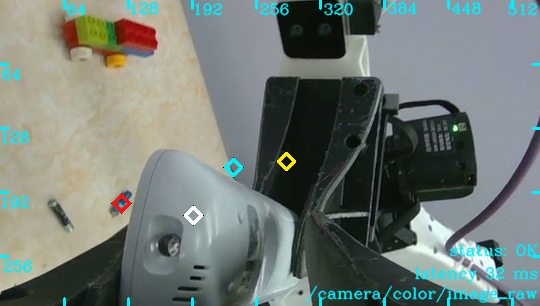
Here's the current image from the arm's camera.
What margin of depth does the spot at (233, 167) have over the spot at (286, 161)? 27 inches.
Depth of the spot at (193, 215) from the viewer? 4 inches.
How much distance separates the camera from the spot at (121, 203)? 22 inches.
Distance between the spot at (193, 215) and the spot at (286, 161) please 6 inches.
